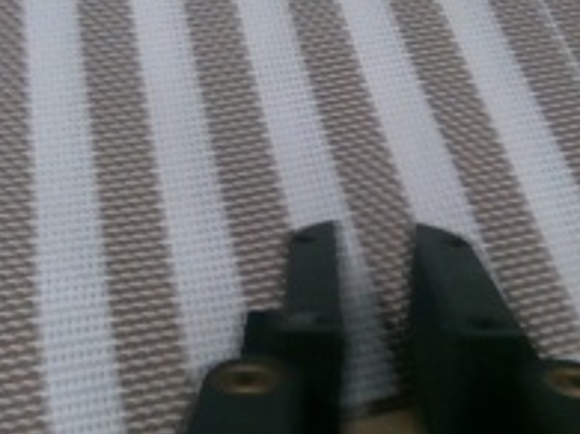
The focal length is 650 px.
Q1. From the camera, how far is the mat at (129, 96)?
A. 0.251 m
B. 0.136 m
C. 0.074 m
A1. B

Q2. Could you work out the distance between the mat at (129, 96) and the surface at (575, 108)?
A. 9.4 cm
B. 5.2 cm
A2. A

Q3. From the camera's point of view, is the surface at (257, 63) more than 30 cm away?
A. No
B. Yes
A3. A

